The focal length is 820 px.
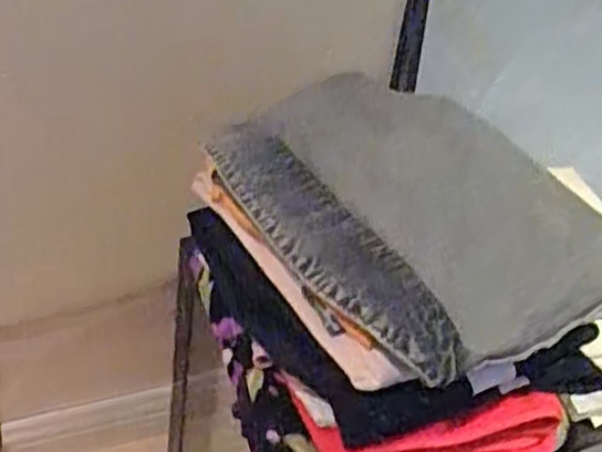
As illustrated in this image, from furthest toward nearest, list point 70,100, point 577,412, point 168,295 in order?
point 168,295
point 70,100
point 577,412

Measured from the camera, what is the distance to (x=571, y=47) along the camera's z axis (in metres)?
1.032

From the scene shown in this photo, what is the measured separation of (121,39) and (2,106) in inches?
5.72

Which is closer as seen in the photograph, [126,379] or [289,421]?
[289,421]

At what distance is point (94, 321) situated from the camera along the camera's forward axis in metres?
1.055

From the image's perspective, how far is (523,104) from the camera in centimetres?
108.4

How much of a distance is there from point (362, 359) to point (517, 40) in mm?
601

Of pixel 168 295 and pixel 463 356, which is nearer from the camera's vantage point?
pixel 463 356

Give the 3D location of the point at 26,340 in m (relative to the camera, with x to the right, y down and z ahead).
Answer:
(-0.350, 0.146, 1.044)

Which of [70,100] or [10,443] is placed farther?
[10,443]

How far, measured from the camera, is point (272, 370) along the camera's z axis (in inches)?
24.99

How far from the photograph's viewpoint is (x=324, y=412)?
0.581 meters

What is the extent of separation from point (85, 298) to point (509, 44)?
0.613 metres

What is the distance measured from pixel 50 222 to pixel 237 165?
1.168 ft

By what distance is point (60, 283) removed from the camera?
999 millimetres

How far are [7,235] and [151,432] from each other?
0.392 metres

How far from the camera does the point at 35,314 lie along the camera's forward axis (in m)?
1.016

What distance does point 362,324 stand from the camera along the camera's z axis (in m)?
0.536

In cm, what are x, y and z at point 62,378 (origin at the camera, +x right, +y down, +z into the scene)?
(-31.7, 20.2, 109.1)

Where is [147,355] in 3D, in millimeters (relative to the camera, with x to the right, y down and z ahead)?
(-207, 174, 1111)

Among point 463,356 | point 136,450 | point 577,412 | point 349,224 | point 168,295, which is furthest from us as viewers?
point 136,450

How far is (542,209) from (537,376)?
12.1cm

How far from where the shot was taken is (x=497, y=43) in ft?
3.342
